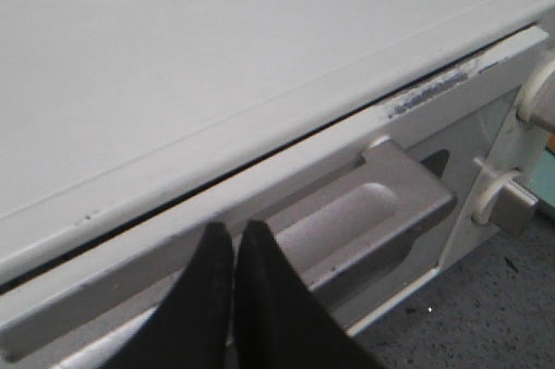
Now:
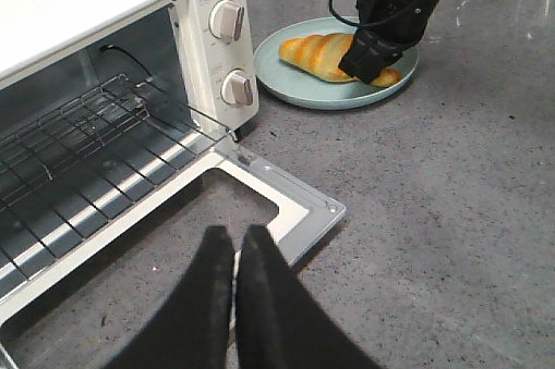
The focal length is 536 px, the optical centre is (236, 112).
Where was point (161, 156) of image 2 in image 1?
hidden
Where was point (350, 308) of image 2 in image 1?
out of view
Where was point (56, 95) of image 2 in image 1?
hidden
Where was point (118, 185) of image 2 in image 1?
hidden
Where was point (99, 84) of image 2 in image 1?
hidden
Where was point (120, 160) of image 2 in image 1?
hidden
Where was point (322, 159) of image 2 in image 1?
out of view
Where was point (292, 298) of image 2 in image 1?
on the gripper
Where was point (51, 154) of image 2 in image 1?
hidden
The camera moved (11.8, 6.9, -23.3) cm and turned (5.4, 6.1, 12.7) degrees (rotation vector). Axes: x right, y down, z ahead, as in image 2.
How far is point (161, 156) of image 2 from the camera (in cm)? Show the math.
In image 1: hidden, so can't triangulate
Depth ≈ 51.2 cm
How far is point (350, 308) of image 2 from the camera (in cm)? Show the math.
In image 1: out of view, so can't triangulate
Depth ≈ 40.6 cm
